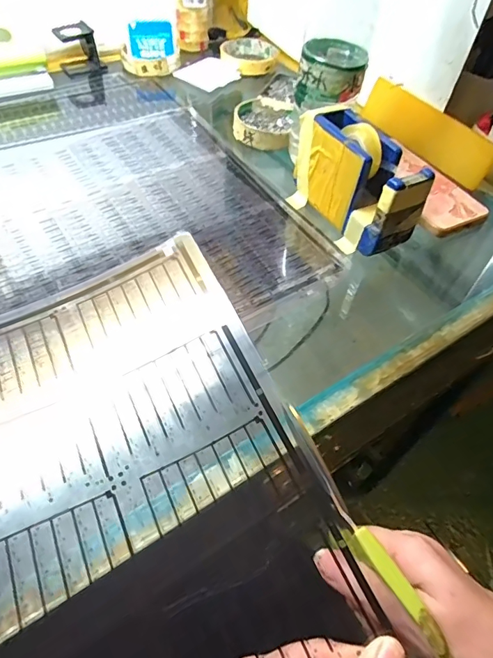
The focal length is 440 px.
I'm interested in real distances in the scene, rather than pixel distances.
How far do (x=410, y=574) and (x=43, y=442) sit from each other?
0.764 ft

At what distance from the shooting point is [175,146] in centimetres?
50.6

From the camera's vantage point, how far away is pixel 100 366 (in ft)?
1.010

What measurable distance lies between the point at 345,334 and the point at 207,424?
32.8 cm

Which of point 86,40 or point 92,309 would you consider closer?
point 92,309

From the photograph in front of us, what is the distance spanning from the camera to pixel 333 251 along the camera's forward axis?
1.344ft

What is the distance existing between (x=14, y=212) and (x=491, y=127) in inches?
20.75

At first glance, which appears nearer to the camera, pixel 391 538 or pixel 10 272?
pixel 391 538

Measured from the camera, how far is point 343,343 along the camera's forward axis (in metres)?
0.553

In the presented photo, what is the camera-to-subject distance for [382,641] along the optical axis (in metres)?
0.221

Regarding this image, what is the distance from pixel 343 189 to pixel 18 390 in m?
0.316

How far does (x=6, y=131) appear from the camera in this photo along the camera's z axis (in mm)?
624

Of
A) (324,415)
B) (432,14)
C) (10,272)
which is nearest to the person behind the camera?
(324,415)

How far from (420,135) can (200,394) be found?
0.461m

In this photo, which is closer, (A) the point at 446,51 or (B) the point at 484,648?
(B) the point at 484,648

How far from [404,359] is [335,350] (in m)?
0.188

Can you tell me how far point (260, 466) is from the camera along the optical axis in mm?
270

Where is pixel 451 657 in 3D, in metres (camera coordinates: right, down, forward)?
(0.102, 0.163, 0.216)

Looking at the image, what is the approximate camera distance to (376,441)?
1070 mm

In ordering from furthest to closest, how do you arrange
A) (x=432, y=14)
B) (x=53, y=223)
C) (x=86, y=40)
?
(x=86, y=40)
(x=432, y=14)
(x=53, y=223)

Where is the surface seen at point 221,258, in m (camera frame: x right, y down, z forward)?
(-0.023, -0.065, 0.398)

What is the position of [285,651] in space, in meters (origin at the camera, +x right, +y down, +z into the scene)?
(0.020, 0.167, 0.226)

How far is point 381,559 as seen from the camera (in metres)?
0.237
